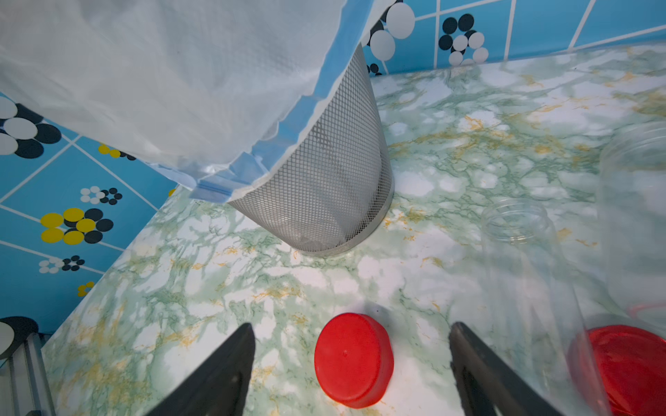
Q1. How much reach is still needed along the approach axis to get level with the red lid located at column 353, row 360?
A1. 0.060 m

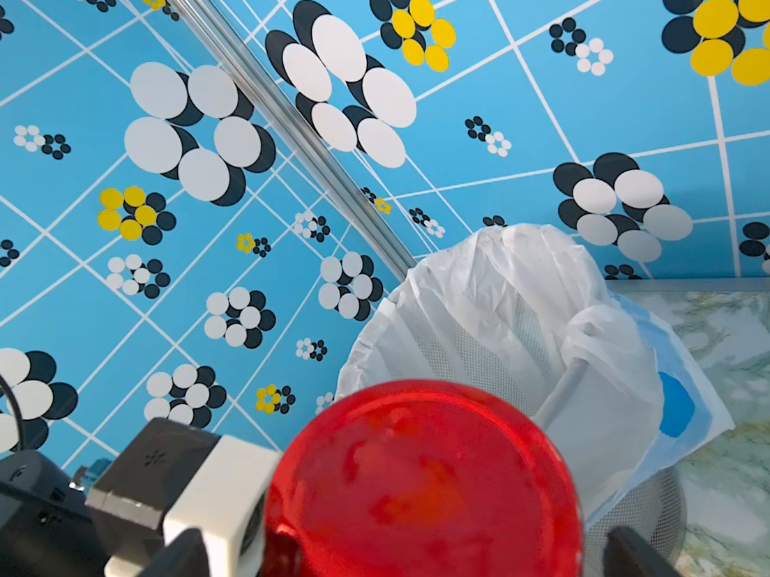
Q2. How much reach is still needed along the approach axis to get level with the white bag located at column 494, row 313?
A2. 0.349 m

